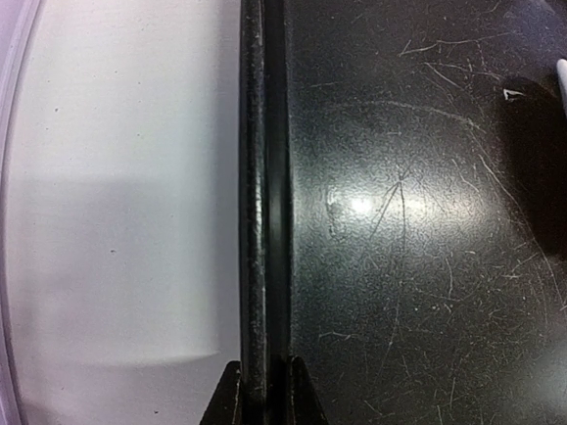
1. If you measured straight from point (287, 138) to point (270, 84) with a ruler, what would you get? Give it in millimetres. No need to be exact. Tell me briefly.
Estimated: 17 millimeters.
2. If you measured straight from point (469, 153) to point (128, 143) with a ruler, what would you get? Give it in millimetres. No need to be exact. Tell me briefly.
Estimated: 119 millimeters.
3. If you measured straight from point (163, 411) to point (72, 38) with a ruler, what would you get? Give it in millimetres. No need to be exact. Tell me briefly.
Estimated: 143 millimeters.
4. Is point (270, 84) less than 68 millimeters out from the lens? (Y/N)
N
5. How far away does point (469, 153) sit from the point where this was shot? Give it in millimetres. No need to be exact. Tell me briefly.
About 107 millimeters.
6. how far away is point (72, 38) from the camera in this shot
Give it in millimetres. No need to be exact. Tell me briefly.
Looks like 98 millimeters.
